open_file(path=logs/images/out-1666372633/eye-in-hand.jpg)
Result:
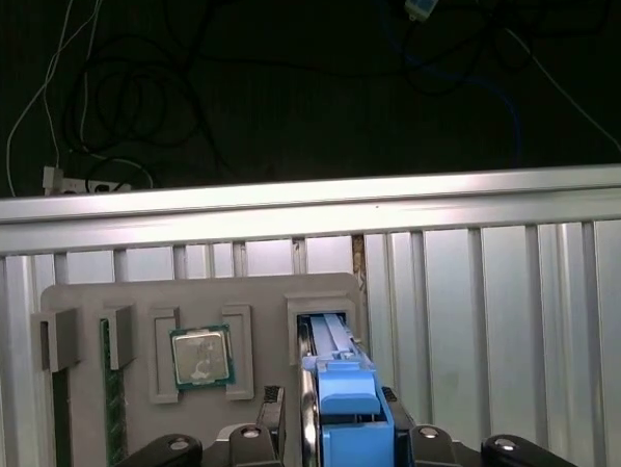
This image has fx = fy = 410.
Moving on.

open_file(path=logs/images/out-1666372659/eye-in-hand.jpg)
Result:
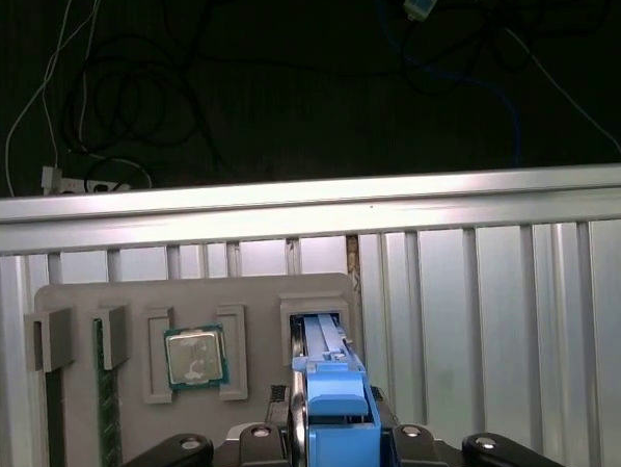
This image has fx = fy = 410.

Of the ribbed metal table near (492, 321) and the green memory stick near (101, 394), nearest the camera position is the green memory stick.
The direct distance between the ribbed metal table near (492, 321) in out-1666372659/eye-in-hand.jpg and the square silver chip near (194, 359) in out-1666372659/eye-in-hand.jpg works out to 0.199m.
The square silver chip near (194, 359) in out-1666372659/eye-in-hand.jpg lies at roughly 0.251m from the camera.
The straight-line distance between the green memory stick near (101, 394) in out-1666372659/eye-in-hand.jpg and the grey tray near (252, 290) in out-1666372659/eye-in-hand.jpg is 0.109m.
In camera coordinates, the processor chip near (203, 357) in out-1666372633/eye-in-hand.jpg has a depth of 0.251m.
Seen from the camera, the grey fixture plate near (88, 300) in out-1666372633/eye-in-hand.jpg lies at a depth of 0.260m.
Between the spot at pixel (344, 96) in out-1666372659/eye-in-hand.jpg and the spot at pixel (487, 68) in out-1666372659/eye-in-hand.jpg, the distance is 0.404m.
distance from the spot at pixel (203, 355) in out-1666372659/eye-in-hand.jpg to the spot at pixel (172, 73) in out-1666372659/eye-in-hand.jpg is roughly 1.036m
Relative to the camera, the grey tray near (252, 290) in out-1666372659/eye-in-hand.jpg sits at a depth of 0.266m.
